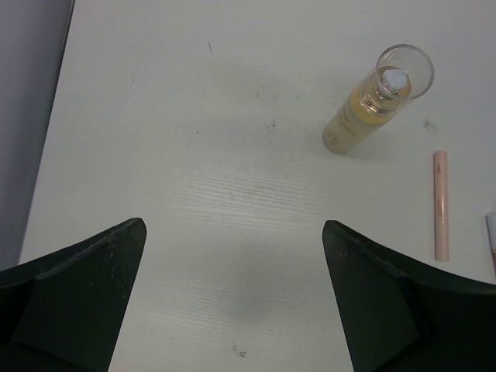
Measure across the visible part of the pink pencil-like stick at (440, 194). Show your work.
True span: about 13.0 cm
Endpoints: (440, 151), (442, 260)
Span in the image = sqrt((442 - 440)^2 + (260 - 151)^2) = 109 px
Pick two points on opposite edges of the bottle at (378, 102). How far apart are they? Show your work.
True span: about 3.9 cm
Endpoints: (358, 82), (392, 116)
Span in the image = sqrt((392 - 358)^2 + (116 - 82)^2) = 48 px
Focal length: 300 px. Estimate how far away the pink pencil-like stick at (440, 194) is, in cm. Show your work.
Depth = focal length * true span / span in the image = 300 * 13.0 / 109 = 35.8 cm
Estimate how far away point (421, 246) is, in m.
0.35
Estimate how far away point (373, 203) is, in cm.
36.1
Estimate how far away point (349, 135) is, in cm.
29.9
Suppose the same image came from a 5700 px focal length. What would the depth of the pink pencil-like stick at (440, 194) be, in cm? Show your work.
Depth = focal length * true span / span in the image = 5700 * 13.0 / 109 = 679.8 cm
